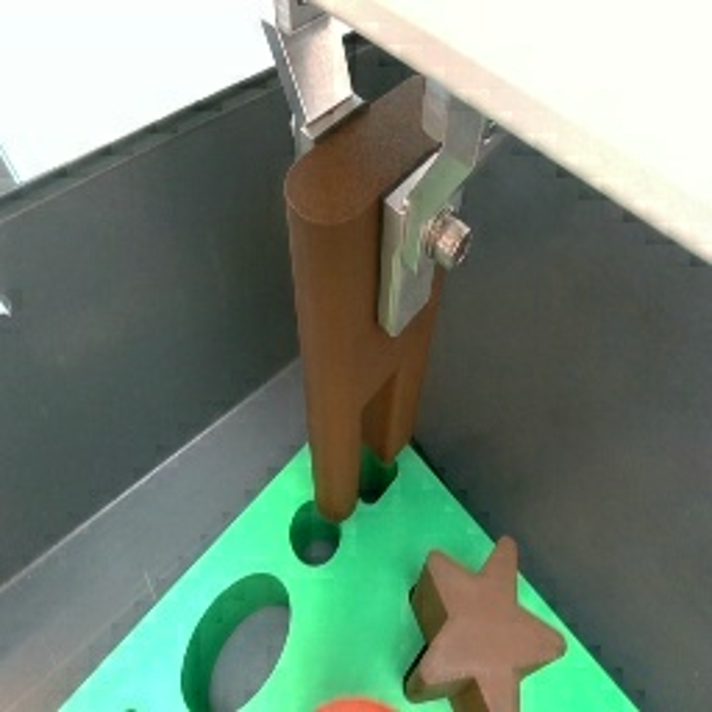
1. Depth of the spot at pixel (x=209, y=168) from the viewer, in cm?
around 24.4 cm
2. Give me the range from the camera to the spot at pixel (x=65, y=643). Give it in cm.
around 24.5 cm
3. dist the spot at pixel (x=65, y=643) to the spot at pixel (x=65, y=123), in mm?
around 243 mm
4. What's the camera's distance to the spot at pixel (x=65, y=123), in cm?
around 28.4 cm
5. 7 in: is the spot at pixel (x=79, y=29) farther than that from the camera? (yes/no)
yes
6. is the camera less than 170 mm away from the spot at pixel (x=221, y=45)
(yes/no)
no
